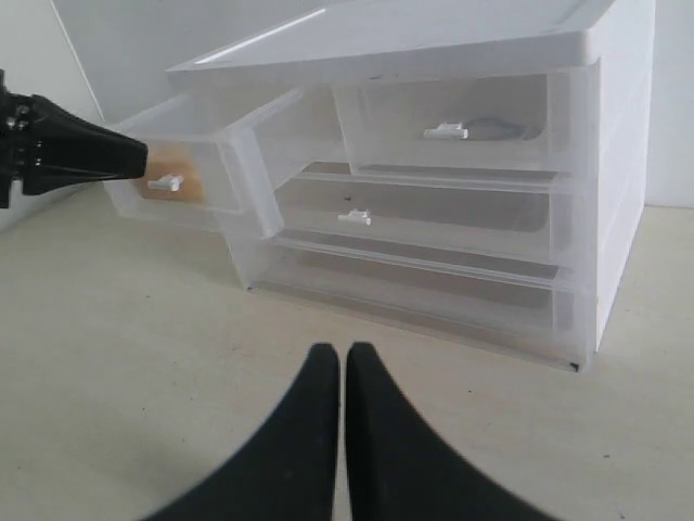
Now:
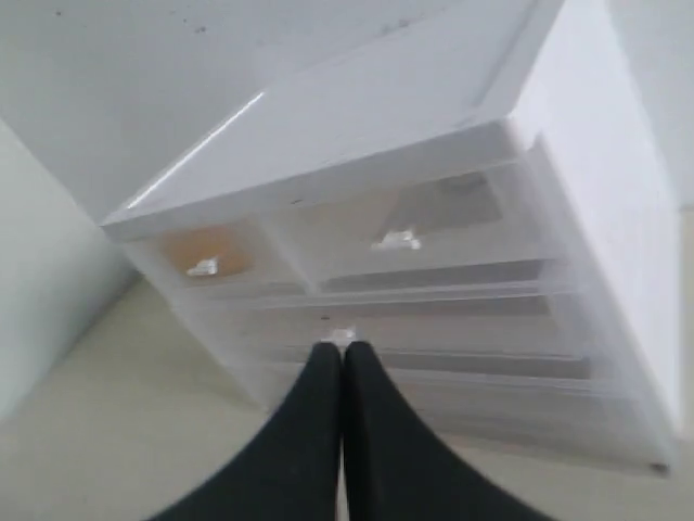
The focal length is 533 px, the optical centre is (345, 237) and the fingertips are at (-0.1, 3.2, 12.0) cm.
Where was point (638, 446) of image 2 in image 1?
[566, 350]
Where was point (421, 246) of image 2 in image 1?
[468, 136]
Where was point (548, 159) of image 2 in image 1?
[599, 80]
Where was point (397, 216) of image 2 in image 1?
[450, 113]
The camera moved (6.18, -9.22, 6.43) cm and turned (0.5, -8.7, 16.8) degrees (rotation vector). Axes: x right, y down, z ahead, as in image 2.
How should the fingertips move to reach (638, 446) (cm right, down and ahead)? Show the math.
Same point in image 1: (566, 350)
Lens distortion: small
Without the rotation = (566, 350) rotated by (-0.5, 8.7, -16.8) degrees = (694, 277)
Shift in y = 277 - 446 = -169 px
Pixels from centre = 277 - 237 = 40 px
Depth = (focal length * move down - pixels from centre * move ahead) / shift = (533 * (-9.22) - 40 * 6.43) / (-169) = (-4914.26 - 257.2) / (-169) = -5171.46 / (-169) = 30.6 cm
Right of the camera: about 16.6 cm
Down from the camera: about 11.8 cm
Offset = (right, down, depth) - fingertips = (16.6, 11.8, 30.6) - (-0.1, 3.2, 12.0) = (16.7, 8.6, 18.6) cm
Between the fingers? no
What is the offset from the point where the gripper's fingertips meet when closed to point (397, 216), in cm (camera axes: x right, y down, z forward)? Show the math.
Same point in image 1: (450, 113)
Lens distortion: small
Without the rotation = (450, 113) rotated by (-0.5, 8.7, -16.8) degrees = (494, 75)
Shift in y = 75 - 216 = -141 px
Pixels from centre = 75 - 237 = -162 px
Depth = (focal length * move down - pixels from centre * move ahead) / shift = (533 * (-9.22) - (-162) * 6.43) / (-141) = (-4914.26 - (-1041.66)) / (-141) = -3872.6 / (-141) = 27.5 cm
Right of the camera = (x - centre x) * depth / focal length = (397 - 345) * 27.5 / 533 = 2.7 cm
Down from the camera = (y - centre y) * depth / focal length = (216 - 237) * 27.5 / 533 = -1.1 cm
Offset = (right, down, depth) - fingertips = (2.7, -1.1, 27.5) - (-0.1, 3.2, 12.0) = (2.8, -4.3, 15.5) cm
Between the fingers? no
